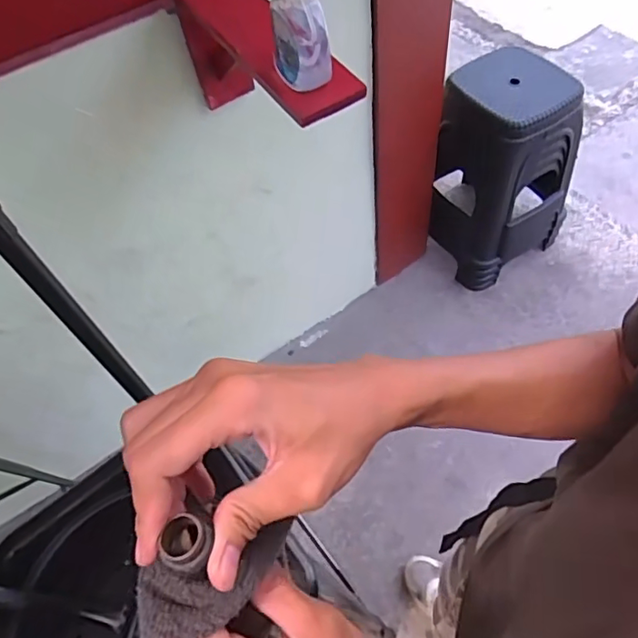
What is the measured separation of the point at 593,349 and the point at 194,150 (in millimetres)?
763

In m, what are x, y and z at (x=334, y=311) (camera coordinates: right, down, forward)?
(0.049, -0.028, 1.653)

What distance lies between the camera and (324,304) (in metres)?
1.62

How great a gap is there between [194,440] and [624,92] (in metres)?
2.59

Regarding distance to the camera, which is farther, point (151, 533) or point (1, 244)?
point (1, 244)

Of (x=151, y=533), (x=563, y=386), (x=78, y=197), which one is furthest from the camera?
(x=78, y=197)

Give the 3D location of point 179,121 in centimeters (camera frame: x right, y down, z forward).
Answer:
(-23.0, -32.8, 88.4)

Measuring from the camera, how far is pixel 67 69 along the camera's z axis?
0.74 m

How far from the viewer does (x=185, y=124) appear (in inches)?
35.12

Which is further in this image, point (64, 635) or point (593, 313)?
point (593, 313)

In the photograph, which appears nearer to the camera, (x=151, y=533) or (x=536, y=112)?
(x=151, y=533)

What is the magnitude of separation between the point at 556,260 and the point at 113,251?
1.30 m

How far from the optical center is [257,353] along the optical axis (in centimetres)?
159.3

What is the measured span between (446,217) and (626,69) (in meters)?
1.43

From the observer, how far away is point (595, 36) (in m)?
2.37

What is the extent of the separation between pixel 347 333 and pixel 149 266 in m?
0.69

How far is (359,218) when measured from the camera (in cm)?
144.1

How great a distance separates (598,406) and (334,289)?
1260mm

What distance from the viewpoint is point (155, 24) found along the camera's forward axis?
74.8 cm

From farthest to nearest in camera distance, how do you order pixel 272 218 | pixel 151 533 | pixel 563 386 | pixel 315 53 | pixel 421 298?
1. pixel 421 298
2. pixel 272 218
3. pixel 315 53
4. pixel 563 386
5. pixel 151 533

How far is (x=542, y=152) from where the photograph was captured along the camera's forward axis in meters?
1.31

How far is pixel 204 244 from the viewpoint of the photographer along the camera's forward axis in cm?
116.2

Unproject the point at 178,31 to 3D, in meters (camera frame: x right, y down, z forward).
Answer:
(-0.206, -0.424, 0.774)
